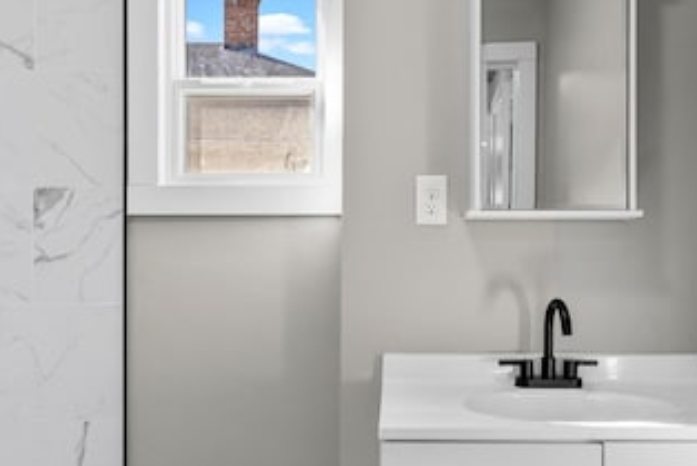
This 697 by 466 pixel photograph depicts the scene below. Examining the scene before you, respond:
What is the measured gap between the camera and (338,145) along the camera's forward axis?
7.71ft

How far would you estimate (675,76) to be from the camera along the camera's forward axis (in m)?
2.07

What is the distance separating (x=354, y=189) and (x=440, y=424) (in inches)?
31.0

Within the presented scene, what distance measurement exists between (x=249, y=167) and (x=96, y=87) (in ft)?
1.50

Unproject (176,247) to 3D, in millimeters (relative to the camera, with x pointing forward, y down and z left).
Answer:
(2353, 42, 466)

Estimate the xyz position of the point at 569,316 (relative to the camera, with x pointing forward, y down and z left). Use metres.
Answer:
(2.01, 0.20, -0.53)

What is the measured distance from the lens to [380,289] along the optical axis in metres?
2.09

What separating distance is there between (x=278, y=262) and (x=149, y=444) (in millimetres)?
612

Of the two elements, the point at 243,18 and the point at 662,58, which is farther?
the point at 243,18

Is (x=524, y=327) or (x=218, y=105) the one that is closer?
(x=524, y=327)

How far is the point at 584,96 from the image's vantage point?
200cm

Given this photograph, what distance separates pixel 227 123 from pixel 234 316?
1.80ft

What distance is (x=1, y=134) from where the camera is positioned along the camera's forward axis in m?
2.38

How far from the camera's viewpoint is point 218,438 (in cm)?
232

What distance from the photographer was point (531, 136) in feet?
6.58

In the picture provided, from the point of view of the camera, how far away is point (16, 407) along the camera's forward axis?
234cm

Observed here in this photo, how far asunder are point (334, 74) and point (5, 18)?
90 cm

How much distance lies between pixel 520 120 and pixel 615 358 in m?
0.62

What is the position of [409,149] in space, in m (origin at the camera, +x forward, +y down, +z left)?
(2.11, -0.20, -0.15)

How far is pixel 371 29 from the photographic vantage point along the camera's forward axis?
2.13 meters

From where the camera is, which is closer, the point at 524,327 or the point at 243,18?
the point at 524,327
